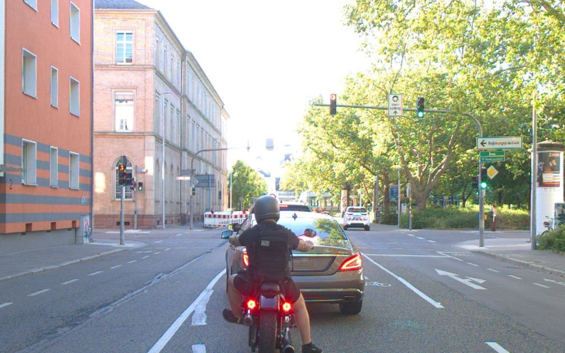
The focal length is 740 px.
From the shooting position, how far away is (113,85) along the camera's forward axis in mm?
48721

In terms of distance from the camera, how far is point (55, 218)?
2655cm

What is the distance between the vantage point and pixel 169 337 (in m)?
8.73

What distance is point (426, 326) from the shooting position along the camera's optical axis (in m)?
9.47

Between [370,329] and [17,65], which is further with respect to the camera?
[17,65]

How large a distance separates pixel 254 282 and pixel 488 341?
3129 millimetres

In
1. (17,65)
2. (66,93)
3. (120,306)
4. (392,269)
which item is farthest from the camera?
(66,93)

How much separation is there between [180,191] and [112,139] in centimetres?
1240

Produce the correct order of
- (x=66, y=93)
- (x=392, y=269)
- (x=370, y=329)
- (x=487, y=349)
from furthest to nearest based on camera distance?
(x=66, y=93) > (x=392, y=269) > (x=370, y=329) > (x=487, y=349)

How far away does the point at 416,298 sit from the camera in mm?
12433

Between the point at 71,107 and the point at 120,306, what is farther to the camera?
the point at 71,107

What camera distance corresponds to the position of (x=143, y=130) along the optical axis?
48.6 metres

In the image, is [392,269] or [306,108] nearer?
[392,269]

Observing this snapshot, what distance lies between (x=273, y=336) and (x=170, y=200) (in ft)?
161

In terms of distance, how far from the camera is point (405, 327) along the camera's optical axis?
9.47m

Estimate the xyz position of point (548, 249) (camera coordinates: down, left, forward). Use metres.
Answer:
(2.39, -9.22, 25.24)

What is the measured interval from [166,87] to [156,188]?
7352 mm

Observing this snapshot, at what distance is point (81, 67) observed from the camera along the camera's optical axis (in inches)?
1180

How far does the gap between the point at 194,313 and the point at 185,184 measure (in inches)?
1988

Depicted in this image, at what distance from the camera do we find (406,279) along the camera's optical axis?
15.8 meters

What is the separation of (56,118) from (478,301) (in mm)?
18924

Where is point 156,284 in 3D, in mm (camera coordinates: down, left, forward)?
(2121, 2598, 15229)

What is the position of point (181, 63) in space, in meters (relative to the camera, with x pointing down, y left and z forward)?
(-8.82, 8.28, 61.06)
